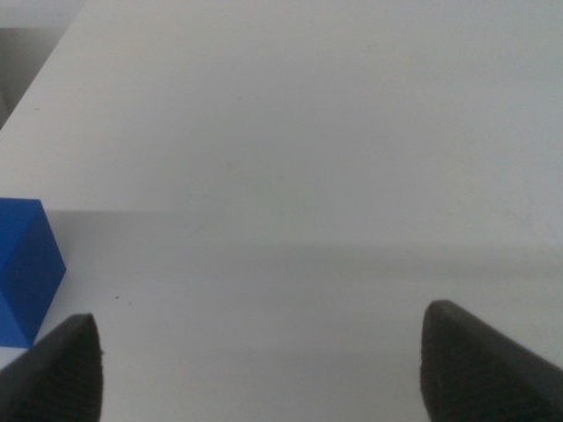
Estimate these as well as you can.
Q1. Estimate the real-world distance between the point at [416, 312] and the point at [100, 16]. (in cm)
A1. 45.1 centimeters

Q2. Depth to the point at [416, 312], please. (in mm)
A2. 251 millimeters

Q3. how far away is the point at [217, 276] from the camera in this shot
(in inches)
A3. 10.5 inches

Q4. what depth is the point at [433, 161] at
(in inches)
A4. 13.5 inches

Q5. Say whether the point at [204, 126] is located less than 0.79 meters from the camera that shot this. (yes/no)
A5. Yes

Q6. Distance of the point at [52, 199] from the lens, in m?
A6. 0.312 meters

